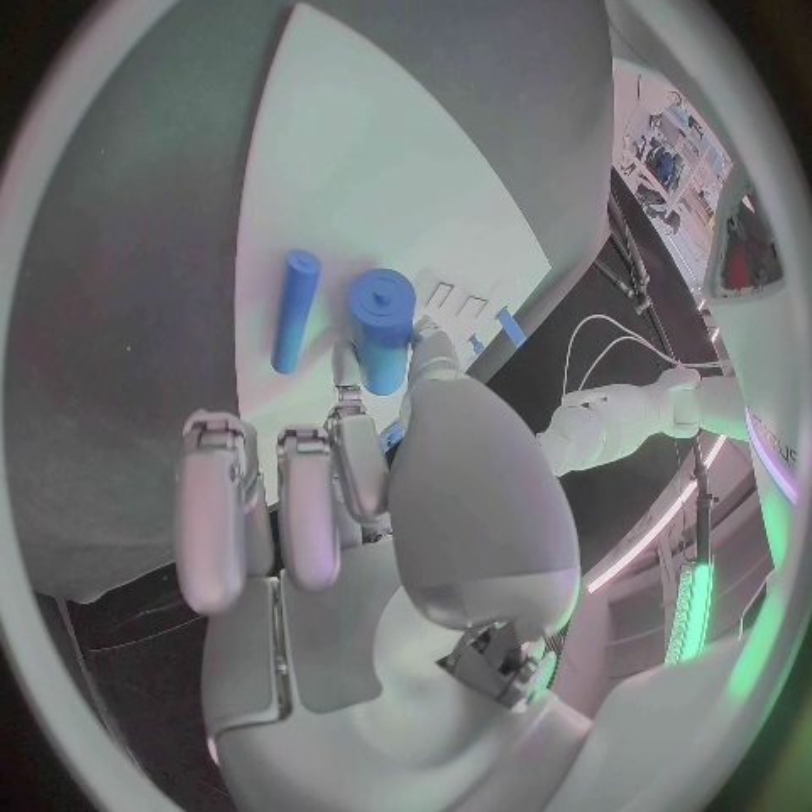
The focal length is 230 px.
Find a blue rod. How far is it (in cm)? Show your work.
Position in the image: (296, 308)
Edges: (282, 373), (306, 252)
Size in pixels = √((306 - 282)² + (373 - 252)²) = 123 px
True size ≈ 4.8 cm
Distance = focal length · true size / size in pixels = 230 · 4.8 / 123 = 9.0 cm
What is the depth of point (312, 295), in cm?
8.5
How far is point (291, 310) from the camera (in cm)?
8.4
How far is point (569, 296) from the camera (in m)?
0.561
